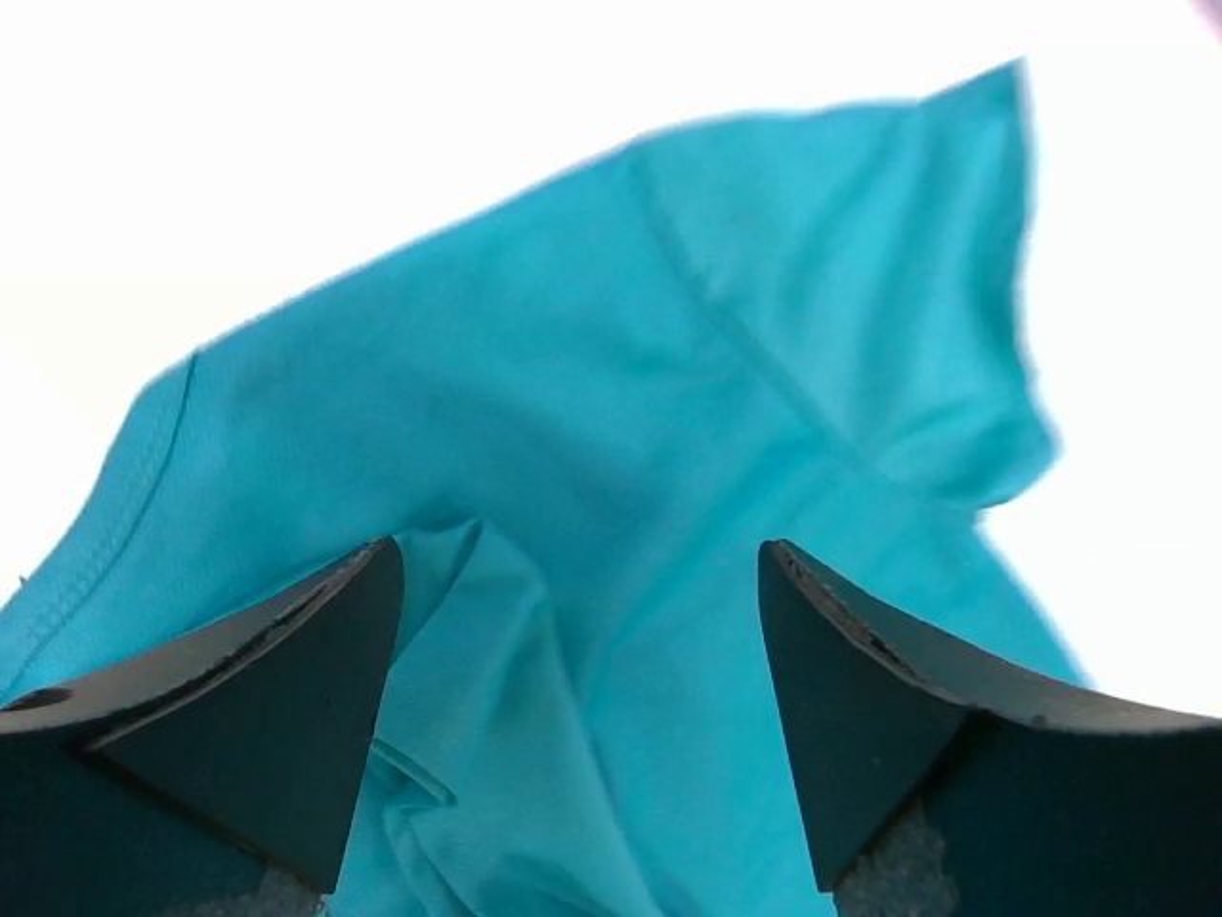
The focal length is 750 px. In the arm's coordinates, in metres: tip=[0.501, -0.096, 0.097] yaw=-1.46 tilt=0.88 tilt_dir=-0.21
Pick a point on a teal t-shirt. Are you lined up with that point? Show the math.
Teal t-shirt: at (728, 339)
Where the gripper would land if lowered vertically: (504, 510)
Offset right in the image ≈ 0.068 m
Offset up in the image ≈ 0.051 m
Image right, in the arm's axes = (cos(yaw), sin(yaw)) = (cos(-1.46), sin(-1.46)) = (0.111, -0.994)
Image up, in the arm's axes = (-sin(yaw), cos(yaw)) = (0.994, 0.111)
Move = offset right · image right + offset up · image up = 0.068 · (0.111, -0.994) + 0.051 · (0.994, 0.111) = (0.058, -0.062) m
Goal = tip + move = (0.501, -0.096) + (0.058, -0.062) = (0.559, -0.158) m
Distance to move = √(0.058² + (-0.062)²) = 0.085 m
Lined up (within 0.02 m)? 0.085 ≥ 0.02, so no
